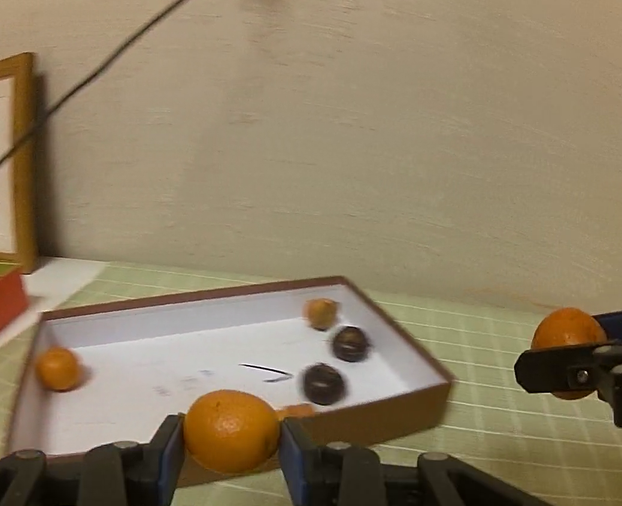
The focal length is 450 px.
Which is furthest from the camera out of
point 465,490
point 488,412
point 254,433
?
point 488,412

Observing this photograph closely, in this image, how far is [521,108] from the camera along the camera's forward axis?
49.5cm

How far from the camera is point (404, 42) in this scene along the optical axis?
49.6cm

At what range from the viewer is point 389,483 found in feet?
0.303

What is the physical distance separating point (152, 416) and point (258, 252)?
323 mm

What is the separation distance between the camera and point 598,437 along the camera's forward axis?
323mm

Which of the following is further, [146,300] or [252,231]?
[252,231]

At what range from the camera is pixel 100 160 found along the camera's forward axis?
607 millimetres

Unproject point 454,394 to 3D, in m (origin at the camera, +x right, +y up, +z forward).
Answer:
(0.135, -0.123, 0.381)

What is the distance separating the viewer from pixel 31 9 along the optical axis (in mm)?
535

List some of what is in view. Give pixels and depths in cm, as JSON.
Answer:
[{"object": "orange", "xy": [231, 430], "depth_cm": 13.1}, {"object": "shallow white-lined box", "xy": [126, 337], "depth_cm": 42.3}]

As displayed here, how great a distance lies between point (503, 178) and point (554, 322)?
15.23 inches

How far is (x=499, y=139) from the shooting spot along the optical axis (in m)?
0.514

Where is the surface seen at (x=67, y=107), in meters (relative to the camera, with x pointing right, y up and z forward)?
(-0.357, 0.237, 0.585)

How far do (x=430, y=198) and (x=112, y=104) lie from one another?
455mm

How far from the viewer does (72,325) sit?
39.8 cm

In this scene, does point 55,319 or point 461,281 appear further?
point 461,281

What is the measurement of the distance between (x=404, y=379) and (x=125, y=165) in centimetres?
47.9
